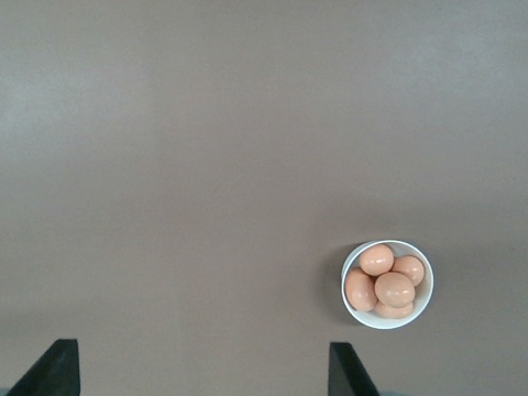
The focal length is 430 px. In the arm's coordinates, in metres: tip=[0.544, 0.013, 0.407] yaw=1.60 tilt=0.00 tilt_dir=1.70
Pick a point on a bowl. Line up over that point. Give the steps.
Bowl: pixel (387, 284)
Spot straight below the gripper: (223, 206)
Gap right in the picture ≈ 0.199 m
Gap up in the picture ≈ -0.091 m
Picture right, in the arm's axes = (cos(yaw), sin(yaw)) = (cos(1.60), sin(1.60)) = (-0.029, 1.000)
Picture up, in the arm's axes = (-sin(yaw), cos(yaw)) = (-1.000, -0.029)
Move = gap right × picture right + gap up × picture up = 0.199 × (-0.029, 1.000) + (-0.091) × (-1.000, -0.029) = (0.085, 0.202) m
New position = tip + move = (0.544, 0.013) + (0.085, 0.202) = (0.629, 0.215) m
Distance to move = √(0.085² + 0.202²) = 0.219 m
Lined up before moving (within 0.02 m)? 0.219 ≥ 0.02, so no
